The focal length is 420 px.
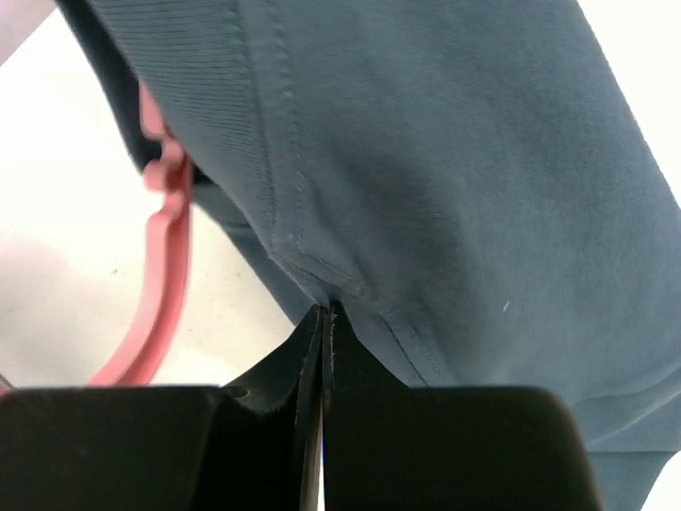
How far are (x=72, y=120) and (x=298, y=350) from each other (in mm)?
464

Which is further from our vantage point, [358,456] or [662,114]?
[662,114]

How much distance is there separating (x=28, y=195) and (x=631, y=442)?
1.724 ft

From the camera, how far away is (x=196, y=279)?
0.33m

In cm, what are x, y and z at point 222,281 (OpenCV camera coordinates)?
(-9.3, 1.8, 32.7)

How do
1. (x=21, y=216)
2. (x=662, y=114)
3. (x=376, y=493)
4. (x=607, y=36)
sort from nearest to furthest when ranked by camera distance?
(x=376, y=493) < (x=662, y=114) < (x=607, y=36) < (x=21, y=216)

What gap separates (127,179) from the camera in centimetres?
38.8

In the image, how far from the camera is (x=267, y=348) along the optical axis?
0.30 m

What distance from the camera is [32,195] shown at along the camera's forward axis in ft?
1.34

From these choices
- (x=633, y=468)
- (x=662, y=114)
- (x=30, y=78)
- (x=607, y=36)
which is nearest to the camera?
(x=633, y=468)

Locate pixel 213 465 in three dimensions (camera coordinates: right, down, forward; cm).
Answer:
(-1.0, 1.6, 3.2)

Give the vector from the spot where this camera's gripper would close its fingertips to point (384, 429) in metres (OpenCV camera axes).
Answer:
(0.008, -0.006, -0.117)

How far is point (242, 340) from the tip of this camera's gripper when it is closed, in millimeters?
175

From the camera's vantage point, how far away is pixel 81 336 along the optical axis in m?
0.34

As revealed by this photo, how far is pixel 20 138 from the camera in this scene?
0.44 metres

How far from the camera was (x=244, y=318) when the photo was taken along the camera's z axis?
311 mm

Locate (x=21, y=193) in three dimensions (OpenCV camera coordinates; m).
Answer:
(-0.319, -0.065, 0.413)

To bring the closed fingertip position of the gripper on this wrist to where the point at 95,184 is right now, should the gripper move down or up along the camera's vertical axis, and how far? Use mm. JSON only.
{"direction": "up", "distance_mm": 89}

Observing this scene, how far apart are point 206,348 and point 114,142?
243mm

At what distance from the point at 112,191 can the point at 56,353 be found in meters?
0.15

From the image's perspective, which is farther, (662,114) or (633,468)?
(662,114)

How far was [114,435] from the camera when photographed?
32 millimetres

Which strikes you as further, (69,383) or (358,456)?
(69,383)

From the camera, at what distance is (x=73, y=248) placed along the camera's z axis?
37.2 cm

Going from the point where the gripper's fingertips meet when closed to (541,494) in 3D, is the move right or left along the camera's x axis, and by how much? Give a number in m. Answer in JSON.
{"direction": "right", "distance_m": 0.019}

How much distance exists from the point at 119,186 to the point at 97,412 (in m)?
0.41

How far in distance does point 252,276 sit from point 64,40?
1.358ft
